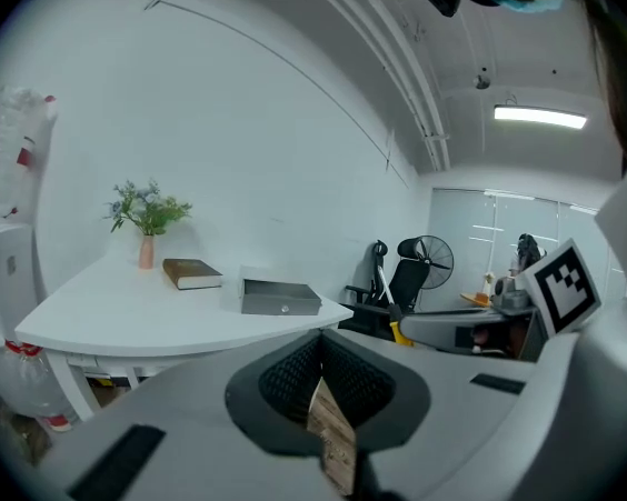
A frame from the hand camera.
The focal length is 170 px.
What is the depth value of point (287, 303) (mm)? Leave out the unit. 475
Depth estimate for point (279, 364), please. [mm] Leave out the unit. 67
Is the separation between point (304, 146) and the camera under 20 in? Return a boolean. false
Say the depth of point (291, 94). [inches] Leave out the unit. 34.2
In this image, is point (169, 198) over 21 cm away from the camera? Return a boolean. true
